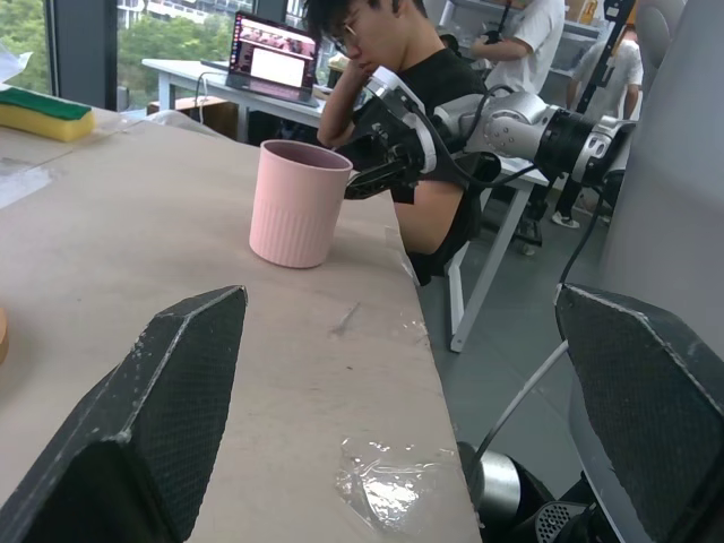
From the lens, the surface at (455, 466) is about 256 millimeters away.
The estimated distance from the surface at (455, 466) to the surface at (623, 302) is 202 millimeters.
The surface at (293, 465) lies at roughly 229 millimeters from the camera.
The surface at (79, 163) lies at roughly 479 millimeters from the camera.
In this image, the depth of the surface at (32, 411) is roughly 216 millimeters.
